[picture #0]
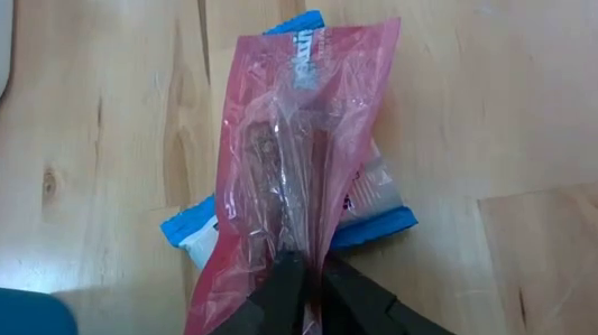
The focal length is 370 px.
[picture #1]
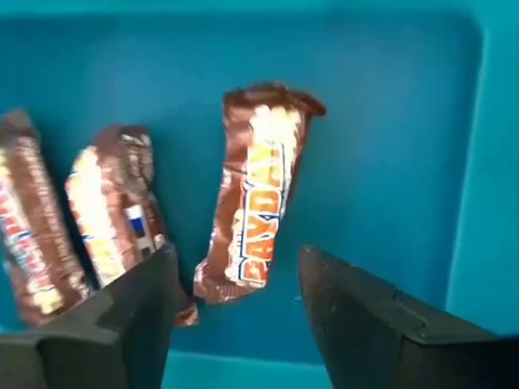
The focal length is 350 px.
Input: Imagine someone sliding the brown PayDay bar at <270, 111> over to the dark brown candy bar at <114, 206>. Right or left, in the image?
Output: Left
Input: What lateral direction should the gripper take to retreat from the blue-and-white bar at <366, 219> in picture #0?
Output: Left
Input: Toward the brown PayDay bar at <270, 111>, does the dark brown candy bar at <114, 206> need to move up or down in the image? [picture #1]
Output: Up
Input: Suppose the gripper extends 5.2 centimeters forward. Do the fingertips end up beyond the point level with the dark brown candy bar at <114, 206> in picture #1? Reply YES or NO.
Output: YES
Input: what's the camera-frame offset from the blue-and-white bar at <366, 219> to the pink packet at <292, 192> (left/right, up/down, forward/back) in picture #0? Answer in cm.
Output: 2.2 centimeters left, 0.8 centimeters up, 0.5 centimeters back
